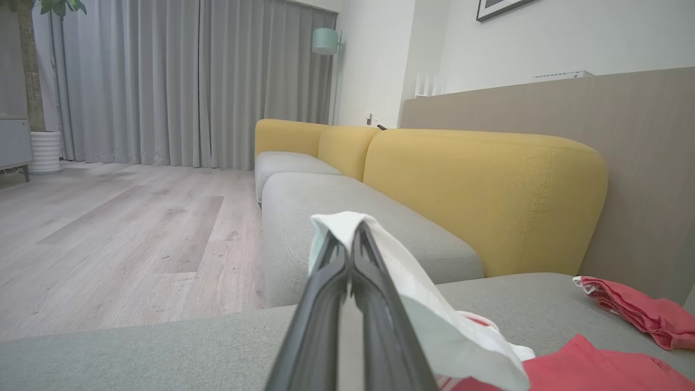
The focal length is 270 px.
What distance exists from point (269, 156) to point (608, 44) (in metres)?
2.127

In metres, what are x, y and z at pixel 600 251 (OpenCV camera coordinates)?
(0.753, 0.134, 0.759)

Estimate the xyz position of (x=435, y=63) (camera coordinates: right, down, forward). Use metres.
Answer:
(0.622, -1.009, 1.842)

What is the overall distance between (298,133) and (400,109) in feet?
4.109

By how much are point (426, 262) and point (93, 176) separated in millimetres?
2985

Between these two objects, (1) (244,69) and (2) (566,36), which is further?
(1) (244,69)

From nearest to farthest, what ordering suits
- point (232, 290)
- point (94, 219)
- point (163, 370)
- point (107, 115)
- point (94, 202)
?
point (163, 370) → point (232, 290) → point (94, 219) → point (94, 202) → point (107, 115)

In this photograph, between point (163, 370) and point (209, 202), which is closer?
point (163, 370)

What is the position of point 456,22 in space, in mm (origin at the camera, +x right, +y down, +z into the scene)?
(724, -1223, 1719)

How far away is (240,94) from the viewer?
125.26 inches

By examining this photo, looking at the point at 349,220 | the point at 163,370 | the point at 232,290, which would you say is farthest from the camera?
the point at 232,290

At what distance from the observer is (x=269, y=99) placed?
3.300 m

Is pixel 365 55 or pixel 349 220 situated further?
pixel 365 55

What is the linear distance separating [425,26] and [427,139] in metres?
1.129

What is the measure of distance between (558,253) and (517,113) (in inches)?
23.78

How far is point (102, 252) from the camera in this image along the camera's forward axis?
3.643ft

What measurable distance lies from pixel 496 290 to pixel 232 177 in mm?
2816

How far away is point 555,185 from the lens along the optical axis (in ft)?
2.139

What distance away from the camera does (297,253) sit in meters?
0.610

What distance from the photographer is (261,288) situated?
1012mm

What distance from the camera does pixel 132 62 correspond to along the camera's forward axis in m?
2.747

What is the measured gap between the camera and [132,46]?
2.708 meters

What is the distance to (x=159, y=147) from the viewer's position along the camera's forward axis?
3045mm
